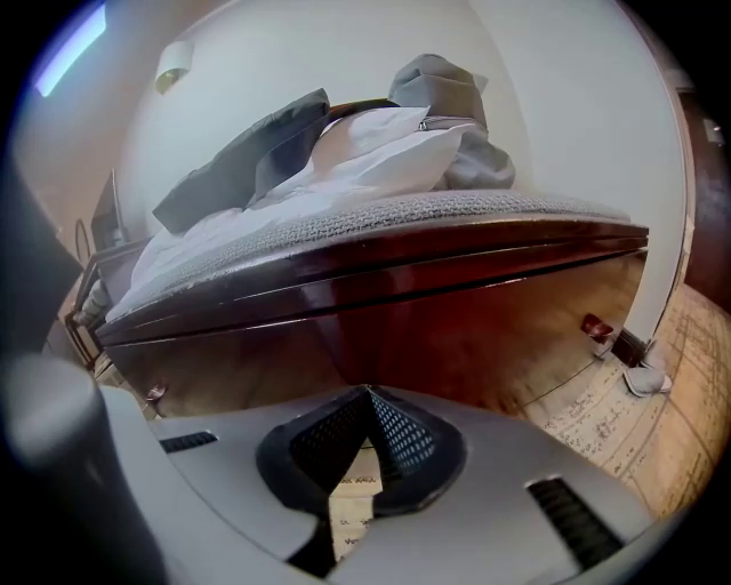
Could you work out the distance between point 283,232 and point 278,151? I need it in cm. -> I'd say 14.0 centimetres.
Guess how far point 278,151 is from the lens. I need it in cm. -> Point 278,151 sits about 14.4 centimetres away.
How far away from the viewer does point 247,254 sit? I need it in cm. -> Maybe 8.6 centimetres.
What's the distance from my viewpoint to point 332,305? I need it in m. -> Its depth is about 0.076 metres.
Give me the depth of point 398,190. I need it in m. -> Roughly 0.156 metres.
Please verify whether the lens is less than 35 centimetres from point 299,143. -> yep
